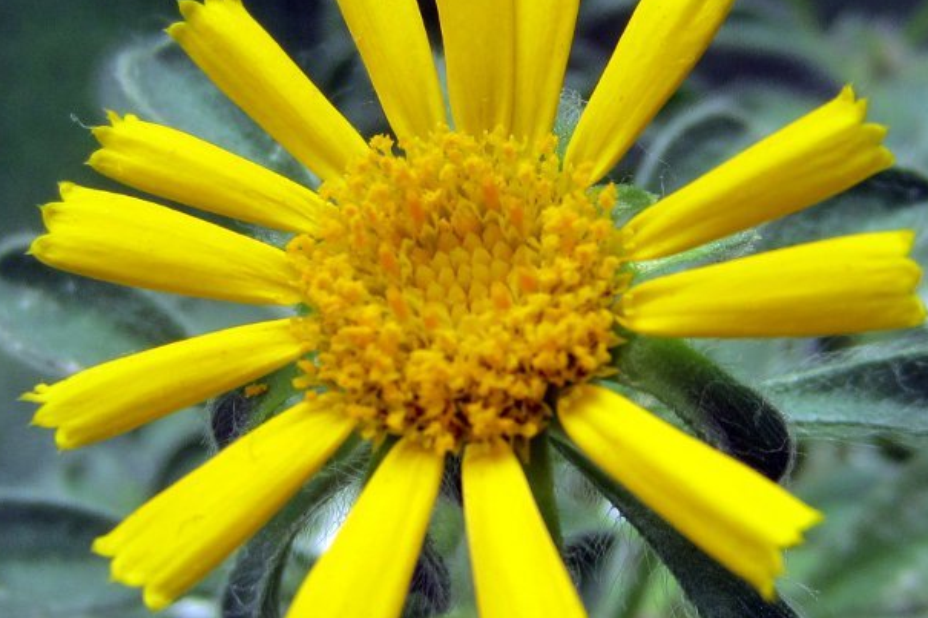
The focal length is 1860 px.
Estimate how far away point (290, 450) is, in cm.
8.2
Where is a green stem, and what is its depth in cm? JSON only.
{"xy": [545, 486], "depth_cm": 8.2}
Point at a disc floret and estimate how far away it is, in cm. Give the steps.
Location: (457, 289)
Edges: (298, 384), (614, 190)
Size in the image = sqrt((614 - 298)**2 + (384 - 190)**2) = 371 px
Physical size ~ 1.7 cm
Depth = focal length * physical size / size in the image = 1860 * 1.7 / 371 = 8.5 cm
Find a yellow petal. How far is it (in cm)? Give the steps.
Location: (786, 292)
Edges: (617, 316), (921, 273)
Size in the image = sqrt((921 - 617)**2 + (316 - 273)**2) = 307 px
Physical size ~ 1.3 cm
Depth = focal length * physical size / size in the image = 1860 * 1.3 / 307 = 7.9 cm
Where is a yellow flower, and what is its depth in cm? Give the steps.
Location: (453, 290)
Edges: (97, 542), (852, 94)
Size in the image = sqrt((852 - 97)**2 + (542 - 94)**2) = 878 px
Physical size ~ 4.0 cm
Depth = focal length * physical size / size in the image = 1860 * 4.0 / 878 = 8.5 cm
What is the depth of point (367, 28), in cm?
9.0
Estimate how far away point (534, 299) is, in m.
0.086
